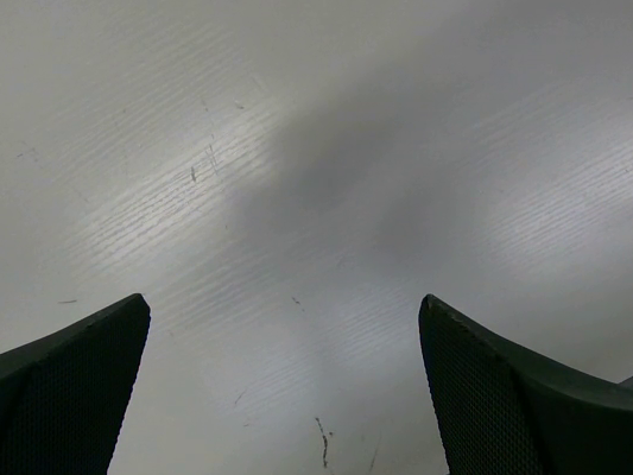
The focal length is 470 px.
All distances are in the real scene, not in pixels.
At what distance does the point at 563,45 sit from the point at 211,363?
0.29 metres

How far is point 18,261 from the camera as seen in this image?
11.17 inches

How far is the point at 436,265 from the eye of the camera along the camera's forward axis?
0.990 feet

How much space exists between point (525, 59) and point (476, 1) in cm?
4.5

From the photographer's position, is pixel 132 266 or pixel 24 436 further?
pixel 132 266

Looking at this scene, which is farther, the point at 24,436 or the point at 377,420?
the point at 377,420

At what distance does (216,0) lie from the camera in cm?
26.5

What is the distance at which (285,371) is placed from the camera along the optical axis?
0.31m

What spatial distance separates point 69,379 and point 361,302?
0.22m

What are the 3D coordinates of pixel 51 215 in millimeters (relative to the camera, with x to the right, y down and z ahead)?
(-163, -14, 280)

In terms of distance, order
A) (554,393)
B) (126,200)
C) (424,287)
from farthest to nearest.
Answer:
(424,287) > (126,200) > (554,393)

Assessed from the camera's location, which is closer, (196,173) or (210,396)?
(196,173)

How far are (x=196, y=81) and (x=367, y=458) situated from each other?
275mm

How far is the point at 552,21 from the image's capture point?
10.98 inches

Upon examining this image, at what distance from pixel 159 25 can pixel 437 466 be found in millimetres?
341

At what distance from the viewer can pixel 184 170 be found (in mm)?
281

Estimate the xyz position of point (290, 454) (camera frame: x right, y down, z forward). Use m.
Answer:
(-0.018, 0.151, 0.321)

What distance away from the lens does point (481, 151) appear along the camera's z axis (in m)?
0.29

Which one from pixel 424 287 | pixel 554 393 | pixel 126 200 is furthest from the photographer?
pixel 424 287

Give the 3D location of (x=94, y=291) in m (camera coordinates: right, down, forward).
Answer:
(-0.142, 0.034, 0.290)

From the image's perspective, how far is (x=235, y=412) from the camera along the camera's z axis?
1.023 feet

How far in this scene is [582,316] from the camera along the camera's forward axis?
1.035ft

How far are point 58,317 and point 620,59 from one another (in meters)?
0.38
